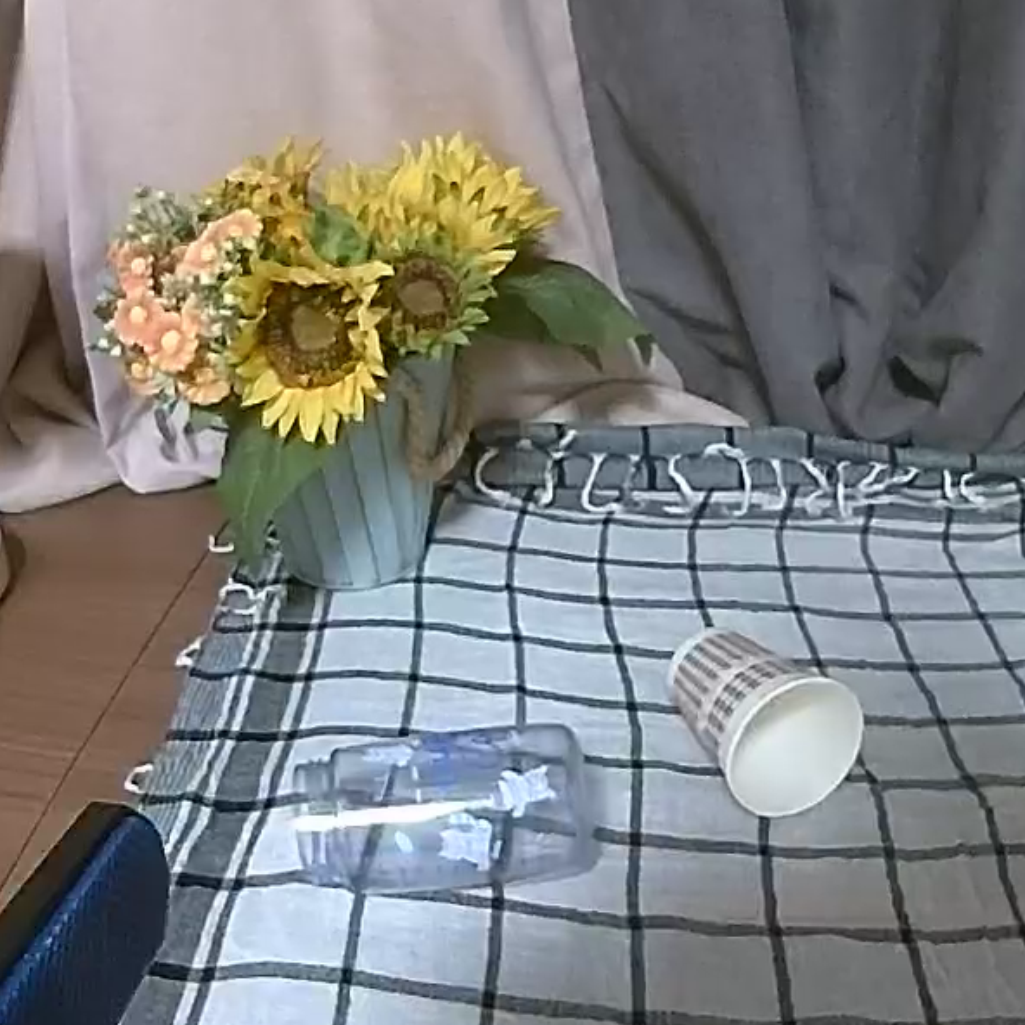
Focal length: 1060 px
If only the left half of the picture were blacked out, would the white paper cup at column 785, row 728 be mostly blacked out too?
no
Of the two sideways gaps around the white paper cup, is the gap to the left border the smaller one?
no
